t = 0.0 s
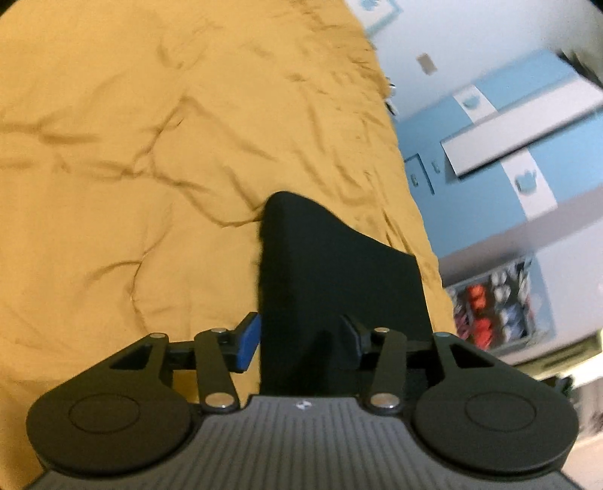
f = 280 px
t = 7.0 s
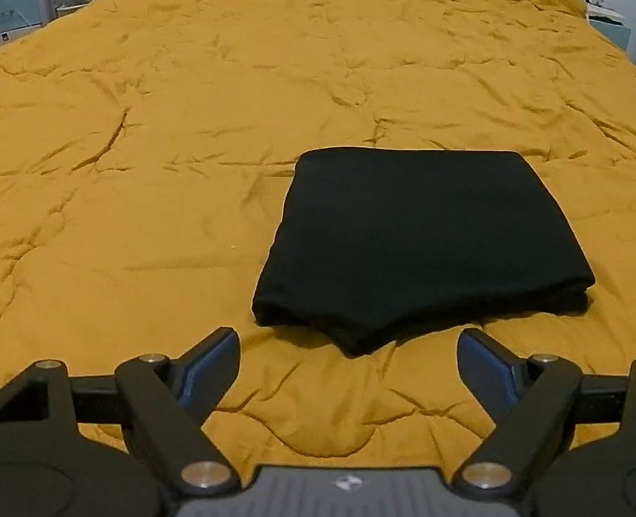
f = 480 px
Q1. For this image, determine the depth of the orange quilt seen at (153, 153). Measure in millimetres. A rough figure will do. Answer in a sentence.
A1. The depth is 538 millimeters.

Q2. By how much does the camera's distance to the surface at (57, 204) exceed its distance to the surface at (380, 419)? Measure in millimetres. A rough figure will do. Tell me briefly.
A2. Approximately 183 millimeters.

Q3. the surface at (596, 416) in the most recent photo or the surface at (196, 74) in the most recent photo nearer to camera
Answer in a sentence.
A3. Pretty sure it's the surface at (596, 416) in the most recent photo.

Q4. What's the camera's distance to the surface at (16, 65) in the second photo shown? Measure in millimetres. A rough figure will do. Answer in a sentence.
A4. The surface at (16, 65) in the second photo shown sits about 734 millimeters away.

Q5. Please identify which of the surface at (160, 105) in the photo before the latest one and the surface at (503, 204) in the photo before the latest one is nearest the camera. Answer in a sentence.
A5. Pretty sure it's the surface at (160, 105) in the photo before the latest one.

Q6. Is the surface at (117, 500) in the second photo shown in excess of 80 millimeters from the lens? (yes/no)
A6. No

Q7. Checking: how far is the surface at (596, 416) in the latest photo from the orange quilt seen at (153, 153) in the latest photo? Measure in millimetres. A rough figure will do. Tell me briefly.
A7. Roughly 542 millimeters.

